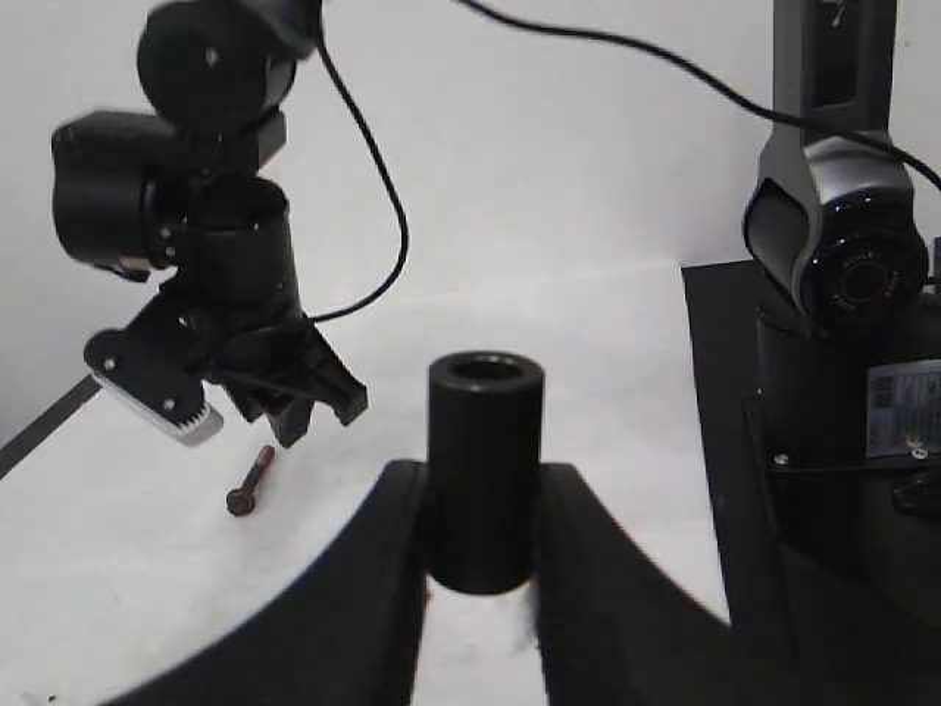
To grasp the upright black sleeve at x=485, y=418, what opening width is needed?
Roughly 1.7 cm.
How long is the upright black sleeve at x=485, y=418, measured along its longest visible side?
Roughly 3.6 cm.
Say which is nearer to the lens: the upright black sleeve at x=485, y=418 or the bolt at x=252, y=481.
The upright black sleeve.
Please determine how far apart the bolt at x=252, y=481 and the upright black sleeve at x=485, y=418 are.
Roughly 46.0 cm.
